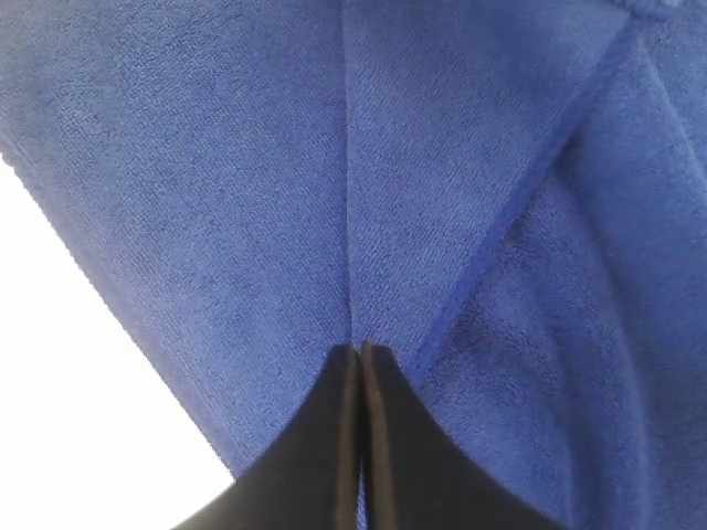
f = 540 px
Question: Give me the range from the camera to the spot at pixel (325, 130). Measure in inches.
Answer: 7.0 inches

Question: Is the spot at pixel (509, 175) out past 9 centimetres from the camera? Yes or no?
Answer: yes

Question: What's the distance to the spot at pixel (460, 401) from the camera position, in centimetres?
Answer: 16.7 centimetres

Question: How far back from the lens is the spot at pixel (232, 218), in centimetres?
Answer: 17.4 centimetres

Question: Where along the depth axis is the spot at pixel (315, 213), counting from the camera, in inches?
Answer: 6.9 inches

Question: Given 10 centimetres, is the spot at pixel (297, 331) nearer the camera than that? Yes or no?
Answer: no

